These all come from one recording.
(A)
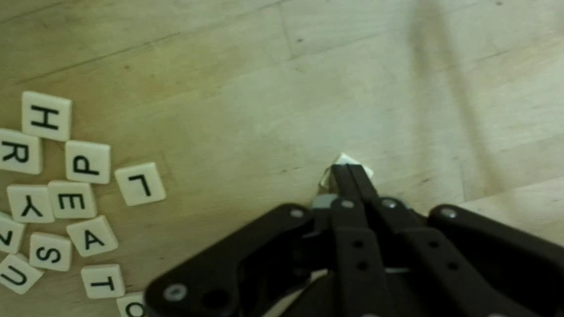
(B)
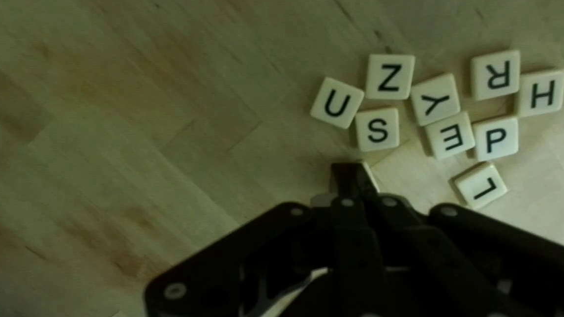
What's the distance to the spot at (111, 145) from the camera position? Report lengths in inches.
approximately 6.7 in
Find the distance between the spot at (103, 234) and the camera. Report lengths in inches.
approximately 7.5 in
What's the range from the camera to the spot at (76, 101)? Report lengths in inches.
approximately 6.4 in
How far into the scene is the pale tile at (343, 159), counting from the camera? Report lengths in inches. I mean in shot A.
approximately 6.8 in
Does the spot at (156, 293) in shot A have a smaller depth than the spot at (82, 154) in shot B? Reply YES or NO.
YES
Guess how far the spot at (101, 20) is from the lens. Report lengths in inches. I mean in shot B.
approximately 5.8 in
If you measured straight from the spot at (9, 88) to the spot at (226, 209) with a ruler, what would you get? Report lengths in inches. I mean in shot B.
approximately 4.4 in
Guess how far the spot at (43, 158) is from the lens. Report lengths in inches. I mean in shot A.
approximately 6.5 in
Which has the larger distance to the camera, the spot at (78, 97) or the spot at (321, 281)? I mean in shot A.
the spot at (78, 97)
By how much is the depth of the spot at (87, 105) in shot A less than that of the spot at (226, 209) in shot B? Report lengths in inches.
1.1 in
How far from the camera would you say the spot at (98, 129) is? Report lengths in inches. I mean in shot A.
approximately 6.4 in
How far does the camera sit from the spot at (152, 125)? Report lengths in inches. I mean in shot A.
approximately 6.4 in
